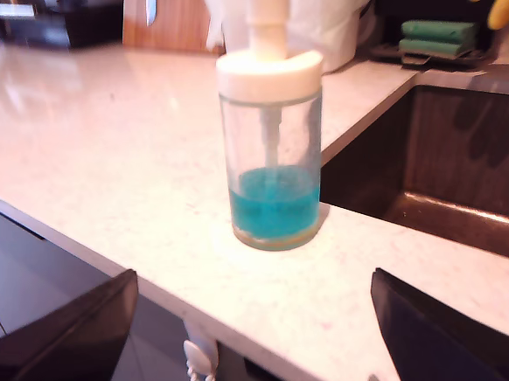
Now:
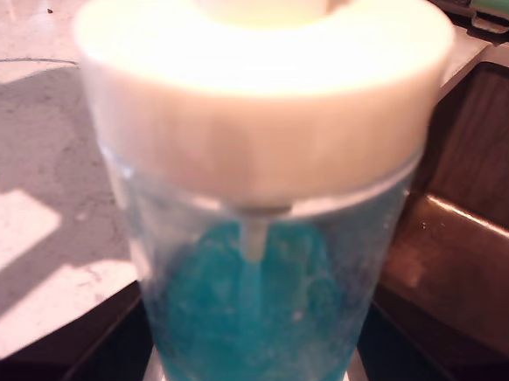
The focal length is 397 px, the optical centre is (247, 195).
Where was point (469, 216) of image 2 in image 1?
[439, 203]
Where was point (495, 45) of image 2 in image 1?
[422, 72]
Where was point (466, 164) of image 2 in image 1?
[426, 162]
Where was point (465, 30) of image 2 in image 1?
[400, 66]
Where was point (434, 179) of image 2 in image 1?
[405, 179]
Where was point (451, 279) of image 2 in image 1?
hidden
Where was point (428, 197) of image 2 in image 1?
[405, 194]
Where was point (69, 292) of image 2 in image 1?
[179, 216]
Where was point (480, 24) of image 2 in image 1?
[408, 61]
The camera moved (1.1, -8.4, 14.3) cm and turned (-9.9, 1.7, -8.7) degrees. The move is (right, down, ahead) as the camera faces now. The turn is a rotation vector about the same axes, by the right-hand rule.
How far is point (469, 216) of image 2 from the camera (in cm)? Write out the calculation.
In image 1: (439, 203)
Lens distortion: small
Without the rotation = (439, 203) rotated by (9.9, -1.7, 8.7) degrees = (427, 163)
Parallax in y = 163 - 216 = -53 px
Pixels from centre = 163 - 195 = -32 px
Depth = (focal length * move down - pixels from centre * move ahead) / parallax = (397 * (-8.4) - (-32) * 14.3) / (-53) = (-3334.8 - (-457.6)) / (-53) = -2877.2 / (-53) = 54.3 cm
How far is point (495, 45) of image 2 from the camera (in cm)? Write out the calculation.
In image 1: (422, 72)
Lens distortion: small
Without the rotation = (422, 72) rotated by (9.9, -1.7, 8.7) degrees = (442, 24)
Parallax in x = 442 - 495 = -53 px
Pixels from centre = 442 - 247 = 195 px
Depth = (focal length * move right - pixels from centre * move ahead) / parallax = (397 * 1.1 - 195 * 14.3) / (-53) = (436.7 - 2788.5) / (-53) = -2351.8 / (-53) = 44.4 cm
